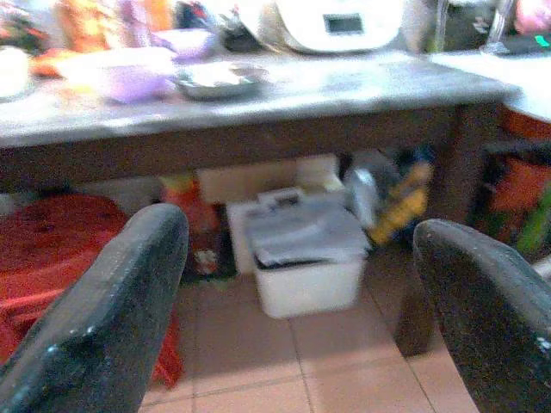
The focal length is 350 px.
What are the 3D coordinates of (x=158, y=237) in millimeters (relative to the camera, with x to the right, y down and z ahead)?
(-27, 7, 79)

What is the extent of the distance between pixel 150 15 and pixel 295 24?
0.329 metres

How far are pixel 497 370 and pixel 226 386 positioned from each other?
0.950 meters

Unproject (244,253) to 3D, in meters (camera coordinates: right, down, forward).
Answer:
(-0.110, 0.160, 1.182)

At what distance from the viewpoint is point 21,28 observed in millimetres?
828

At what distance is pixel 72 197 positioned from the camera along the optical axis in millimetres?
872

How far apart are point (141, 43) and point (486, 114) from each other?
0.671 metres

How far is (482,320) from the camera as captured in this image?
7.2 cm

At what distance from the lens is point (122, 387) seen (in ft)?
0.210

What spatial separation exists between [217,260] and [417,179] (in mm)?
697

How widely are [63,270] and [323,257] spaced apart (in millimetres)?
607

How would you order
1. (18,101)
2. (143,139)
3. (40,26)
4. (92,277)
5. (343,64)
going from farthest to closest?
1. (40,26)
2. (343,64)
3. (18,101)
4. (143,139)
5. (92,277)

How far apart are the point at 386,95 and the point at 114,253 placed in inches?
20.12

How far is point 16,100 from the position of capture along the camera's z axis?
2.031 feet

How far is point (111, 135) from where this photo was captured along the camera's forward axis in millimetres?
476

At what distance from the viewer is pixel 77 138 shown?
47.1 centimetres

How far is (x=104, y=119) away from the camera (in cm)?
48.3

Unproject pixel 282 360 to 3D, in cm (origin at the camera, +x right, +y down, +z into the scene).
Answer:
(1.7, 41.9, 94.7)

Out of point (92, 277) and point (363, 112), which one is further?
point (363, 112)

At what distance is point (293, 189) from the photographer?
1.063 m

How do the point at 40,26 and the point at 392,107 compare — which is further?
the point at 40,26

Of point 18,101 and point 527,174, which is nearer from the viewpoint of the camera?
point 18,101

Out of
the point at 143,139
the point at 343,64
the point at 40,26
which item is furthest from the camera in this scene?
the point at 40,26
